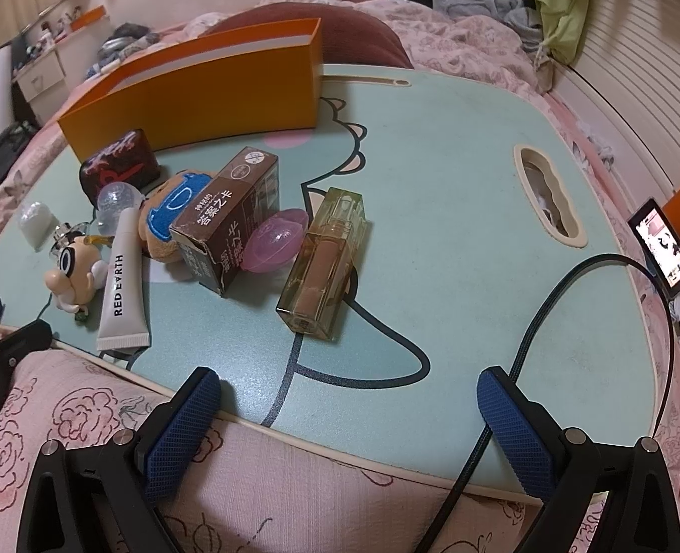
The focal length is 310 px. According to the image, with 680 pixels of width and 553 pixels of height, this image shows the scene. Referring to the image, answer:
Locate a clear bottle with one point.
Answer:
(324,267)

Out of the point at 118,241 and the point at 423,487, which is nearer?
the point at 423,487

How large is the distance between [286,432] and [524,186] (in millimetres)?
199

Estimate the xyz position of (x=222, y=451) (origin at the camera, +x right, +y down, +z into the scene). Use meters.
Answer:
(-0.040, 0.059, 0.087)

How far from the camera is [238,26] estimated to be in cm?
28.6

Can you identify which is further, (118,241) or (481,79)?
(481,79)

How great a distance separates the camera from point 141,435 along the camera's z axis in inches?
2.47

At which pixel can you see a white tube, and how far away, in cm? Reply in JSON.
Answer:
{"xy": [124, 287], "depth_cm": 12.4}

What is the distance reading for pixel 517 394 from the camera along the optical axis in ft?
0.26

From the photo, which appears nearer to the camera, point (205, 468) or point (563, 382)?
point (205, 468)

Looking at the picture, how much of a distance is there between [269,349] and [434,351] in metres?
0.07

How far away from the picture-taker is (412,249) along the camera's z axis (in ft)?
0.48

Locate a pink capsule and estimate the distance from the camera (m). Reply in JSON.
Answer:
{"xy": [274, 242], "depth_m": 0.121}

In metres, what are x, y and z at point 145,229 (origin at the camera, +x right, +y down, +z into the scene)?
(-0.097, -0.023, 0.131)

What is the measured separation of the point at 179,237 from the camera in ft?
0.35

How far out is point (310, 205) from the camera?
0.17 m

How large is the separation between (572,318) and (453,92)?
24.6cm

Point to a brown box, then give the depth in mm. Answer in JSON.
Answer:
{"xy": [234, 222], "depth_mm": 117}

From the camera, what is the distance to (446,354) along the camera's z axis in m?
0.12

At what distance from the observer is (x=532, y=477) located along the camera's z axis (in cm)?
5.8

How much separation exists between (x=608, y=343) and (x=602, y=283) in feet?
0.13
